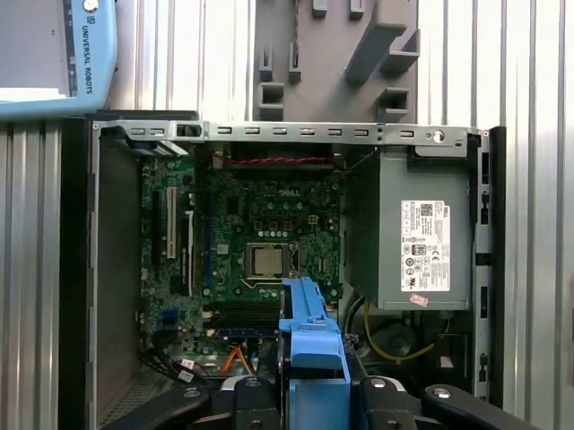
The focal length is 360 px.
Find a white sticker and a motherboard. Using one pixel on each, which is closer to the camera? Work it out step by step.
White sticker: at (425, 219), depth ≈ 30.2 cm
Motherboard: at (224, 235), depth ≈ 43.6 cm
Comparison: 30.2 < 43.6
Answer: white sticker
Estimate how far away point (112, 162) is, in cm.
33.2
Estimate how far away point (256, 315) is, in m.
0.430
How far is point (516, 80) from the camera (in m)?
0.465
